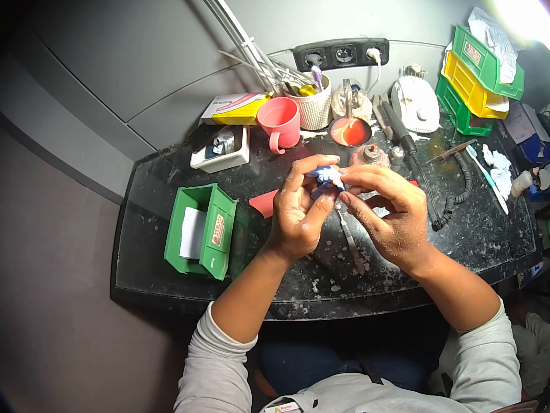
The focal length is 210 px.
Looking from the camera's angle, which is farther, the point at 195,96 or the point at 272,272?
the point at 195,96

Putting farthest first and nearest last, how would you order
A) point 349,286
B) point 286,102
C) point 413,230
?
point 286,102, point 349,286, point 413,230

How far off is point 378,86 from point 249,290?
55.4cm

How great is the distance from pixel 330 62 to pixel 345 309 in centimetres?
51.0

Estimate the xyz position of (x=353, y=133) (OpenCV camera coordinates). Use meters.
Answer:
(0.128, -0.122, 0.320)

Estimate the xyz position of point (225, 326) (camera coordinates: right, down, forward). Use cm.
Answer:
(-8.2, 18.9, 29.0)

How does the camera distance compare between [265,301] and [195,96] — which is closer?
[265,301]

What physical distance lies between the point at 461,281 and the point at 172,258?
48.9cm

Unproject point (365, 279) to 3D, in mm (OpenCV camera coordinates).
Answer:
(153, 123, 320)

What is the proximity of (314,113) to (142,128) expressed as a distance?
0.528m

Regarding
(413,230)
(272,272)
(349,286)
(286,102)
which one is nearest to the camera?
(413,230)

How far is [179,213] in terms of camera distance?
1.284 ft

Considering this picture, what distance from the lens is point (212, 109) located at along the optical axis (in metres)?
0.447

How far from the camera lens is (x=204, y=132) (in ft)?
1.522

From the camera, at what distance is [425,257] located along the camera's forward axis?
0.201 meters

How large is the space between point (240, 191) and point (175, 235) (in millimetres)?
170

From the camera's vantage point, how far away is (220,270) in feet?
1.252

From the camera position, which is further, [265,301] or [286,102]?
[286,102]

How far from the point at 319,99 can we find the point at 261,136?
184mm

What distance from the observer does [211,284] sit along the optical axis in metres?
0.393

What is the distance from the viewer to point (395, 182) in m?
0.199

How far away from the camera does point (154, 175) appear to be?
1.896 feet

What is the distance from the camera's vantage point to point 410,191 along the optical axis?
18.8cm
